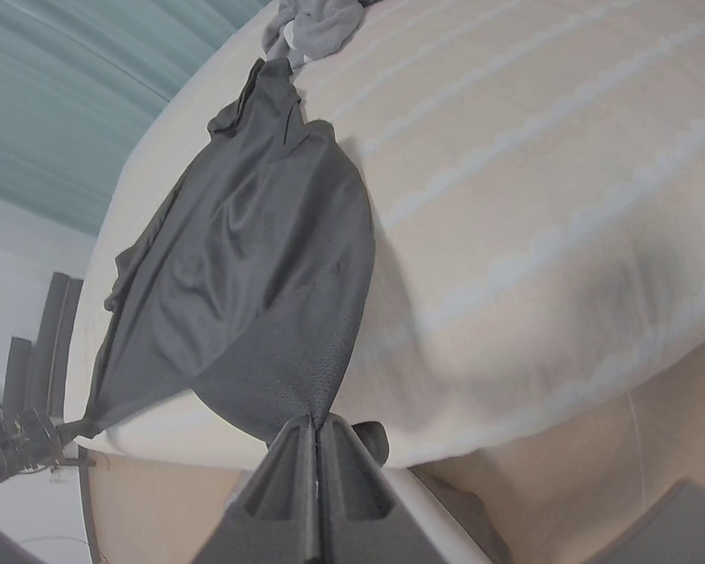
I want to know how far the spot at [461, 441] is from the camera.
139 mm
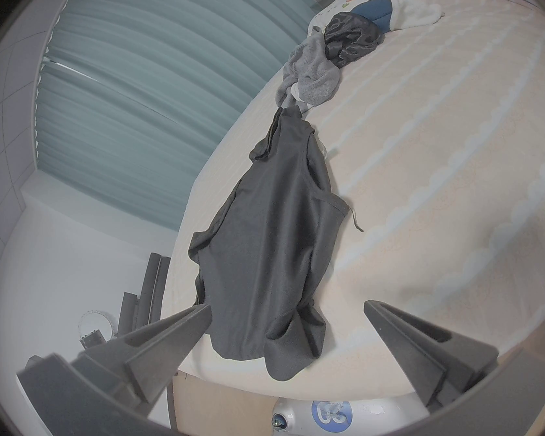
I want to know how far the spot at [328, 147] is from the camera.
250 mm
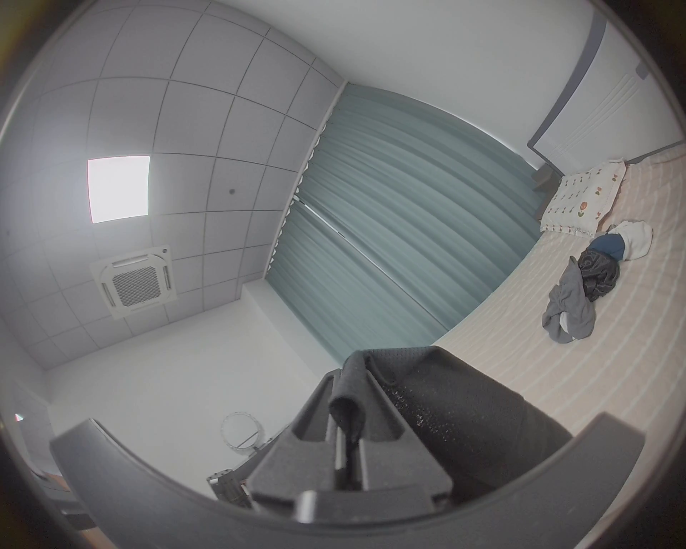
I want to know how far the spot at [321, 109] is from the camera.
1758 mm
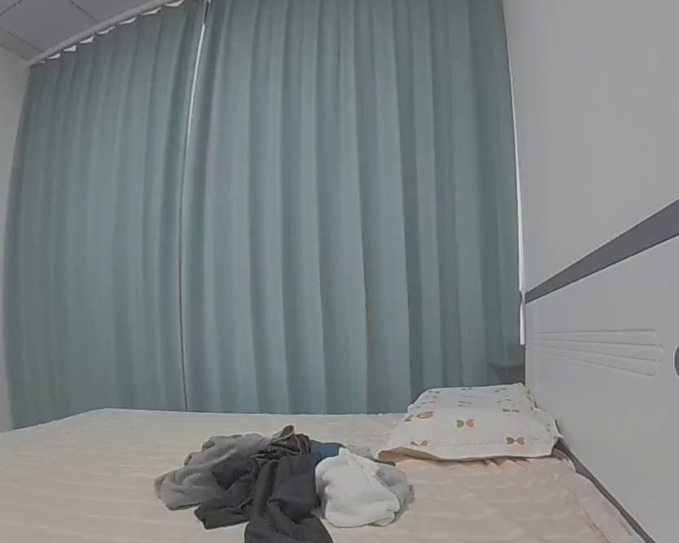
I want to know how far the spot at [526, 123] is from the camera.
1524 mm
